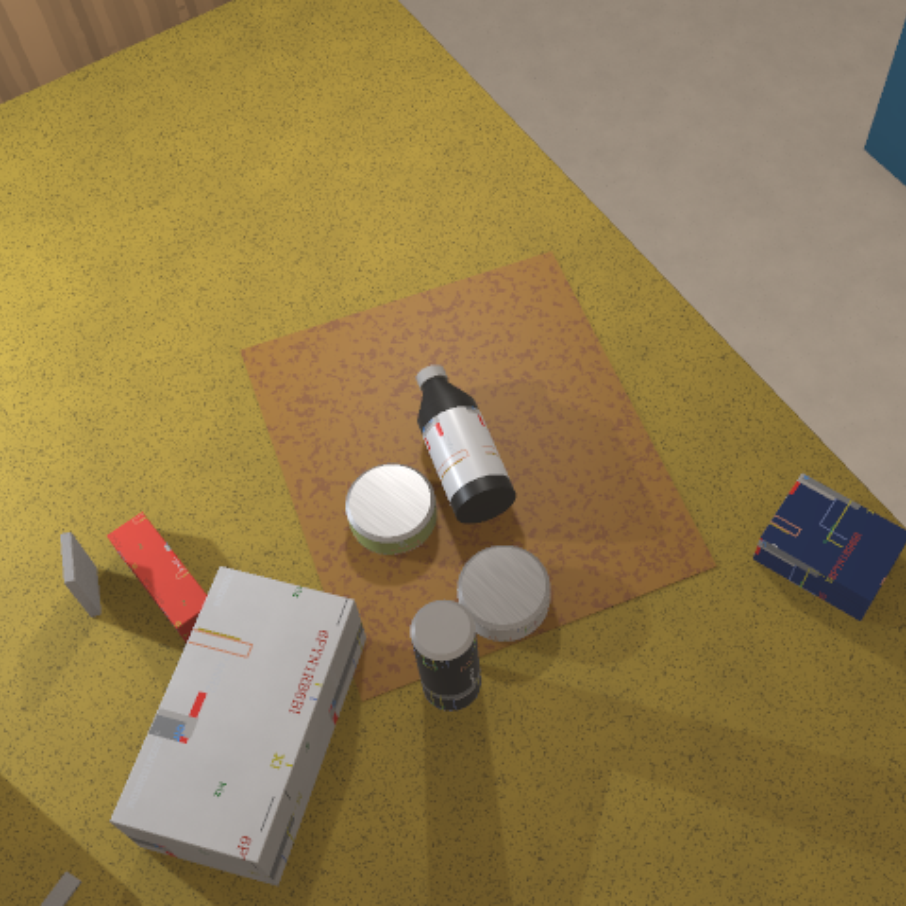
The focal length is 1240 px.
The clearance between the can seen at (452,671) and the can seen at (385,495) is 4.4 inches.
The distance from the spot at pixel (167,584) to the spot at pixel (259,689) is 6.6 inches.
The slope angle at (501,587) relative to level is 0°.
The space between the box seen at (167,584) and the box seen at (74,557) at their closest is 0.9 inches.
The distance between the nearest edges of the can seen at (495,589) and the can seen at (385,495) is 2.1 inches.
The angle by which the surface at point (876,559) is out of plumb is 90°.
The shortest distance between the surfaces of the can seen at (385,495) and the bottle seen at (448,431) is 0.4 inches.
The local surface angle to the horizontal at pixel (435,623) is 0°.
